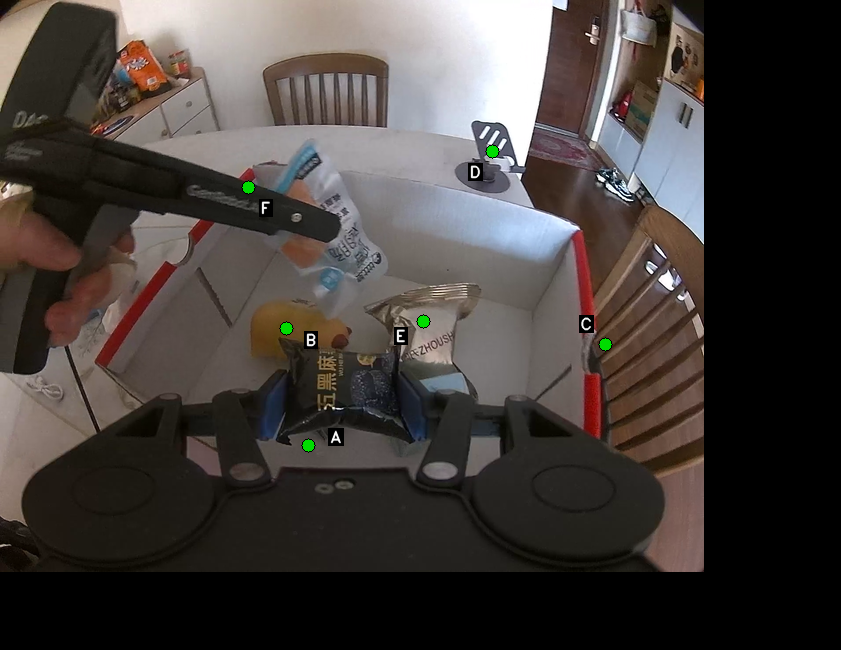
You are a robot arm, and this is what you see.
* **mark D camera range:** 36 centimeters.
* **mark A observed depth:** 23 centimeters.
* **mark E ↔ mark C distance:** 64 centimeters.
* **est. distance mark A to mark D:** 40 centimeters.
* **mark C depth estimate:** 57 centimeters.
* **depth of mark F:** 11 centimeters.
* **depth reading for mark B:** 24 centimeters.
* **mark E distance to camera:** 23 centimeters.
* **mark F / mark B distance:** 14 centimeters.
